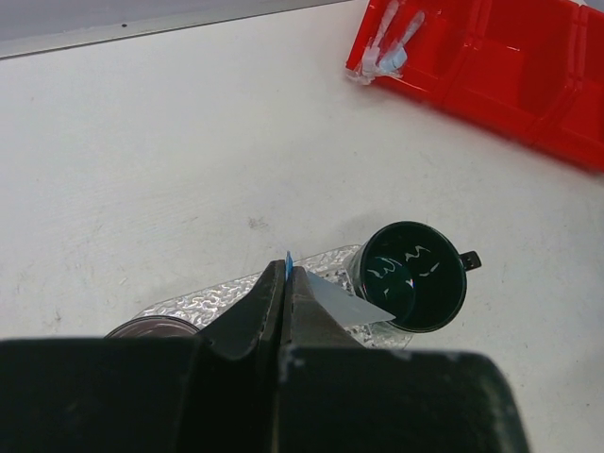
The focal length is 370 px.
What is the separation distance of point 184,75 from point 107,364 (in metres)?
0.45

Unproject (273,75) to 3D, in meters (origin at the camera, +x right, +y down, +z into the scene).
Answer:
(-0.032, -0.183, 0.438)

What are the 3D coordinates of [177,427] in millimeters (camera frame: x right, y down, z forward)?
(-10, 17, 31)

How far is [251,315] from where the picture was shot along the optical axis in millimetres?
91

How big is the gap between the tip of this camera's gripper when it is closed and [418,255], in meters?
0.22

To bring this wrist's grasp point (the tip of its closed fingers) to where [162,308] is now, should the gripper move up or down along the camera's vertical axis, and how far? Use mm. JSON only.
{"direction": "down", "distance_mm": 53}

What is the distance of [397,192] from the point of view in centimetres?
41.5

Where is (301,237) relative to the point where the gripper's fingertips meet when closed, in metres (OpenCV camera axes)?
(0.006, -0.010, 0.230)

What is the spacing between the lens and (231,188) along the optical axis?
384mm

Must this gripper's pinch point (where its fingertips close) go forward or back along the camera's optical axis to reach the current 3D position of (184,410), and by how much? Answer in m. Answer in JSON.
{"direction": "back", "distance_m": 0.117}

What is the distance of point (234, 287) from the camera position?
351 millimetres

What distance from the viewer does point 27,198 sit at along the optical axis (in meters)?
0.35

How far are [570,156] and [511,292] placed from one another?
0.621 feet

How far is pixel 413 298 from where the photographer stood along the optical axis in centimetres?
36.3

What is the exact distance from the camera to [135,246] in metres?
0.35

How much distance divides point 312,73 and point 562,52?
11.48 inches

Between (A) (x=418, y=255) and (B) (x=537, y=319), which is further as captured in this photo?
(B) (x=537, y=319)

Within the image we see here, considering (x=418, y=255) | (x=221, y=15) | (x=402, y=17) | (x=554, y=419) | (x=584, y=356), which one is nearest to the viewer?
(x=418, y=255)

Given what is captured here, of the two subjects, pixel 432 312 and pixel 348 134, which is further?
pixel 348 134

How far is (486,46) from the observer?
1.657 ft

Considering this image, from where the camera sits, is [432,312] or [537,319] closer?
[432,312]

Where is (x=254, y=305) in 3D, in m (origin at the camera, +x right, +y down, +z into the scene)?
(-0.012, 0.020, 0.099)

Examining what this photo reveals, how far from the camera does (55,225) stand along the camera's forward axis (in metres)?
0.34

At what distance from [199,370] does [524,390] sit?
42.8cm

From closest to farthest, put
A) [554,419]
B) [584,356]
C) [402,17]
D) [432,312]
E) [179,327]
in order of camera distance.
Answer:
[179,327] → [432,312] → [554,419] → [584,356] → [402,17]

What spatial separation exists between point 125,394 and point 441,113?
1.630ft

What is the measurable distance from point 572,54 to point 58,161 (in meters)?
0.56
